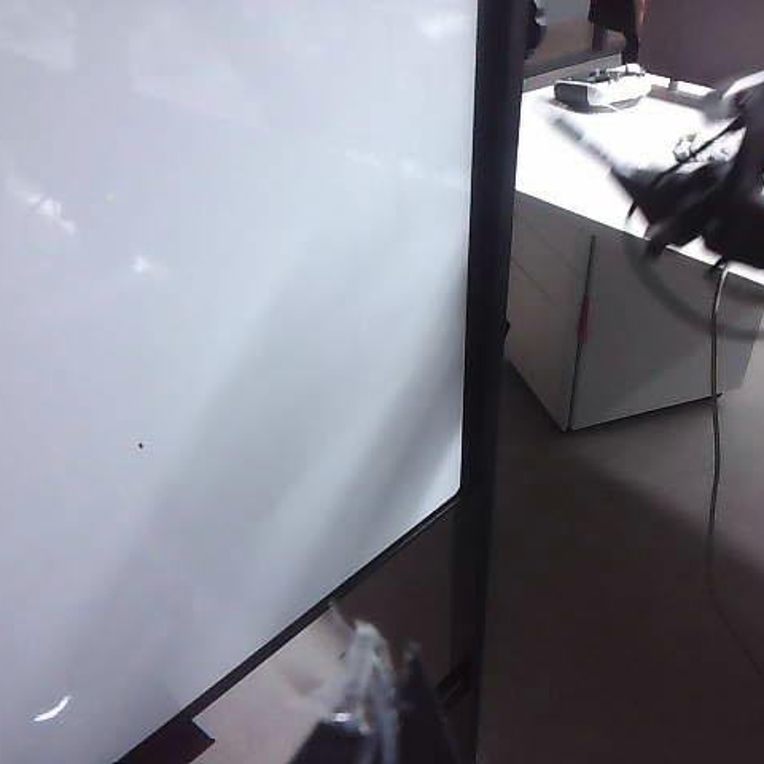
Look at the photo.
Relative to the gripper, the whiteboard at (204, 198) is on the left.
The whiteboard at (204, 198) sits 0.381 m from the camera.
